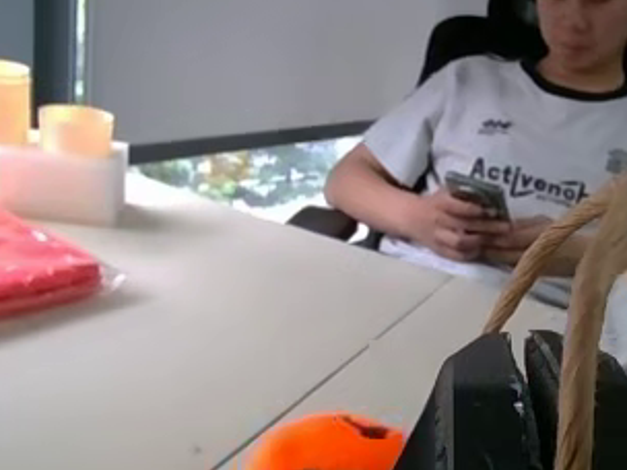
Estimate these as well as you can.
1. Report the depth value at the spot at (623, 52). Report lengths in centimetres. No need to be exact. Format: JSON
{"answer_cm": 111}
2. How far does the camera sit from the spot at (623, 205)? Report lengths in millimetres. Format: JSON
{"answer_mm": 77}
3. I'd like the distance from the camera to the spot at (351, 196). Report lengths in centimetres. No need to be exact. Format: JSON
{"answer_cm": 116}
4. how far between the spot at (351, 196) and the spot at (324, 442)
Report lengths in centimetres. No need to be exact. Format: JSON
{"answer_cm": 83}
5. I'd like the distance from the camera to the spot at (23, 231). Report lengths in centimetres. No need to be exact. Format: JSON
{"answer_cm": 65}
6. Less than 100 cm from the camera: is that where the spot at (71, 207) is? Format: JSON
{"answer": true}
